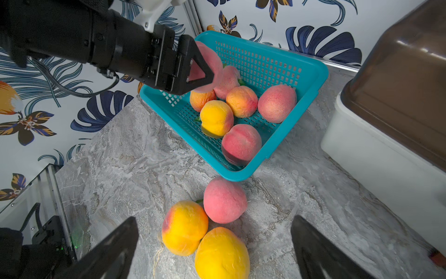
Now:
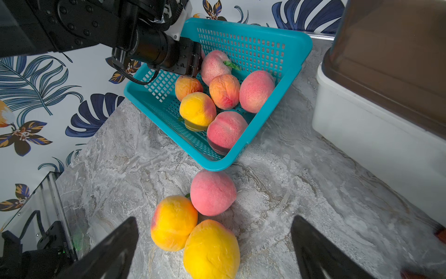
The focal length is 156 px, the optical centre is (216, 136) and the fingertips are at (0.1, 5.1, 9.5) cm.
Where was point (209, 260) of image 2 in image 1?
[224, 266]
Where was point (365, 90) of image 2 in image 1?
[380, 123]
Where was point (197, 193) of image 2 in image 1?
[212, 200]
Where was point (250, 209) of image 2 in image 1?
[259, 219]
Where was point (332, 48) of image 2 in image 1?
[352, 81]
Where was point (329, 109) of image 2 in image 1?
[342, 134]
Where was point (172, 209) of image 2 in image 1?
[186, 214]
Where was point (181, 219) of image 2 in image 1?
[194, 224]
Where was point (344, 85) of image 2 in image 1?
[360, 115]
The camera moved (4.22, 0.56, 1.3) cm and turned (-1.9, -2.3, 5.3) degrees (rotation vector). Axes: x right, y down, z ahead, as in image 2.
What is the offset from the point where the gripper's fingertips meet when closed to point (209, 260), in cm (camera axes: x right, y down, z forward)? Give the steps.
Match in image 1: (224, 266)
Lens distortion: small
Corrected for the turn = (224, 266) rotated by (1.9, 2.3, -5.3) degrees = (241, 256)
Parallax in x = 241 − 209 = 32 px
Pixels from centre = 241 − 216 = 25 px
Depth = (focal length × move right − pixels from centre × move ahead) ÷ parallax = (156 × 4.22 − 25 × 1.3) ÷ 32 = (658.32 − 32.5) ÷ 32 = 625.82 ÷ 32 = 19.6 cm
Right of the camera ≈ -0.8 cm
Down from the camera ≈ 14.5 cm
From the fingertips = (right, down, depth) − fingertips = (-0.8, 14.5, 19.6) − (0.1, 5.1, 9.5) = (-0.9, 9.4, 10.1) cm
Between the fingers? no
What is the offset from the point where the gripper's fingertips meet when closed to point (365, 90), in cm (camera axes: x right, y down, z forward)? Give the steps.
Match in image 1: (380, 123)
Lens distortion: small
Corrected for the turn = (380, 123) rotated by (1.9, 2.3, -5.3) degrees = (392, 101)
Parallax in x = 392 − 365 = 27 px
Pixels from centre = 392 − 216 = 176 px
Depth = (focal length × move right − pixels from centre × move ahead) ÷ parallax = (156 × 4.22 − 176 × 1.3) ÷ 27 = (658.32 − 228.8) ÷ 27 = 429.52 ÷ 27 = 15.9 cm
Right of the camera ≈ 15.3 cm
Down from the camera ≈ -4.4 cm
From the fingertips = (right, down, depth) − fingertips = (15.3, -4.4, 15.9) − (0.1, 5.1, 9.5) = (15.2, -9.5, 6.4) cm
Between the fingers? no
